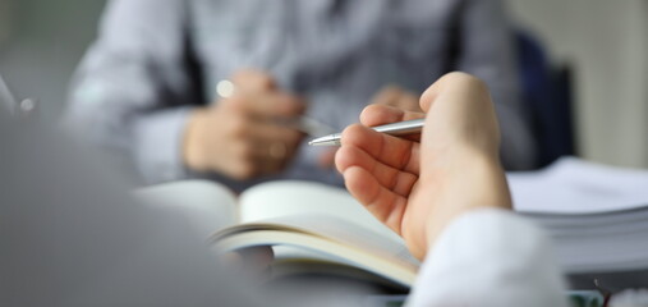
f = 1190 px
What's the length of the vector from the silver pen @ column 294, row 124 to the open notebook @ column 317, row 234 (m)? Answer in a sentence.

My estimate is 0.59 meters.

Which of pixel column 152, row 32 and the open notebook @ column 317, row 234 is at the greater distance from the camera? Tell me briefly.

Looks like pixel column 152, row 32.

What's the range from the camera to the silver pen @ column 294, row 124 (m)? Answer in a sentence.

The camera is 1.33 meters from the silver pen @ column 294, row 124.

Check which of pixel column 178, row 253 and pixel column 345, row 96 is farther from the camera. Tell me briefly.

Looks like pixel column 345, row 96.

does pixel column 203, row 160 sit further than 3 meters away from the lens

no

What's the spatial distance between pixel column 178, row 253 and pixel column 203, row 160 (m)? Tell me briefly.

Approximately 0.79 meters.

